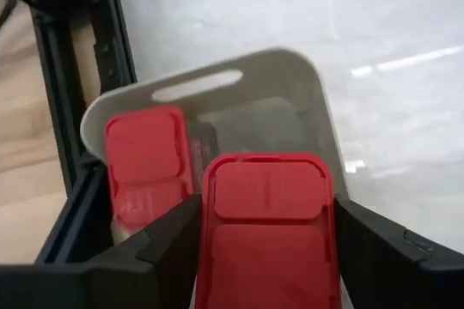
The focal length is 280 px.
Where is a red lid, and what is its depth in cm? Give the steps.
Pixel: (269, 257)
Edges: (203, 231), (332, 231)
Size in pixels = 332 - 203 = 129 px
True size: about 4.3 cm
Distance = focal length * true size / size in pixels = 280 * 4.3 / 129 = 9.3 cm
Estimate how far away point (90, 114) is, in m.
0.162
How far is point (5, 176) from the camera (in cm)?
26.9
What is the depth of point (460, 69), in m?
0.203
